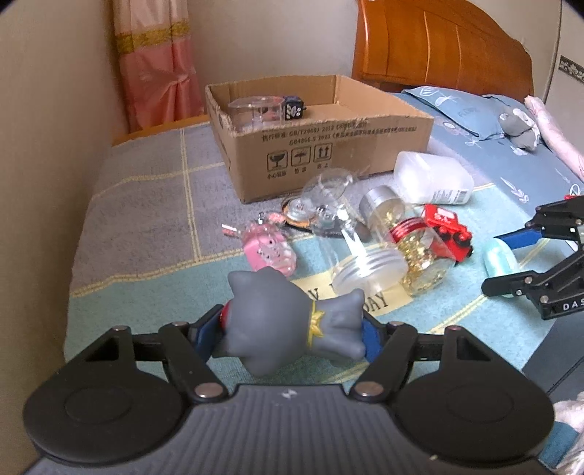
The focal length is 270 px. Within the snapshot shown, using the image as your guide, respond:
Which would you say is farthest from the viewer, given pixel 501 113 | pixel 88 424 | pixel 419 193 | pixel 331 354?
pixel 501 113

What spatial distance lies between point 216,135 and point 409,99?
993 millimetres

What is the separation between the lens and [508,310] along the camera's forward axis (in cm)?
18.6

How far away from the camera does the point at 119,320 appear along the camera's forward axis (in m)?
0.174

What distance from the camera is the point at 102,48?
0.426 metres

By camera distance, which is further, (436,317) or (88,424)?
(436,317)

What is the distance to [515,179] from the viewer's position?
1.958 feet

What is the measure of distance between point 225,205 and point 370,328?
0.651ft

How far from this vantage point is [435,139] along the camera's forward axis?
429 millimetres

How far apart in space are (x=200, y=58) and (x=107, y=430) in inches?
46.16

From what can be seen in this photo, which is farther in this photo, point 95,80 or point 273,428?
point 95,80

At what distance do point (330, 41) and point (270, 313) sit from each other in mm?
1278

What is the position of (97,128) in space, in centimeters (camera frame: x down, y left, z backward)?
(-25.6, 42.1, -44.6)

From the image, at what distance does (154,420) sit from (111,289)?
190 mm

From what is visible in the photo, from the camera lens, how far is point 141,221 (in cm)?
24.7

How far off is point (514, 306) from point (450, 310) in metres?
0.083

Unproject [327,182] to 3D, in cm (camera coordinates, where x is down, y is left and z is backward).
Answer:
(-4.9, -3.0, -20.8)

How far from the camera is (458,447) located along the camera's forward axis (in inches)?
1.36

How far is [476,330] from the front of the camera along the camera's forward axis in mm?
177

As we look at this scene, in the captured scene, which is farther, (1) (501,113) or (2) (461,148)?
(1) (501,113)

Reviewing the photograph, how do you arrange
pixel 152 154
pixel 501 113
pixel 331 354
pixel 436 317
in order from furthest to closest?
pixel 501 113, pixel 152 154, pixel 436 317, pixel 331 354

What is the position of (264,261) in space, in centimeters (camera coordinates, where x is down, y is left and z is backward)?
(1.1, 1.8, -19.6)

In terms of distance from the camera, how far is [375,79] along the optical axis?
3.141ft
